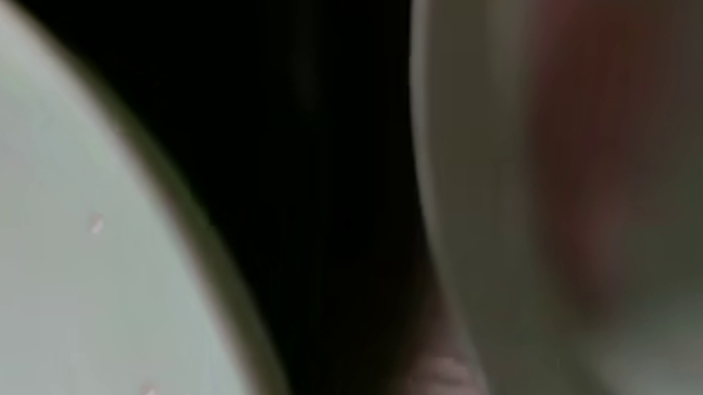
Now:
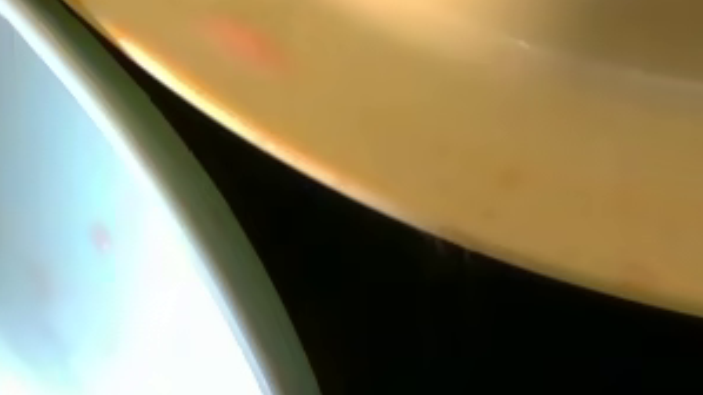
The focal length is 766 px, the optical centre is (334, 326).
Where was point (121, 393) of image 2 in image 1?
out of view
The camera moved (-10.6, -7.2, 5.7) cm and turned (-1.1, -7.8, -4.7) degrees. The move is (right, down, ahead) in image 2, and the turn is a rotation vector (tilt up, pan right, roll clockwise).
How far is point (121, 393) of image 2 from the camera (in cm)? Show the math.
Match in image 1: out of view, so can't triangulate
Depth by eye ≈ 10.5 cm
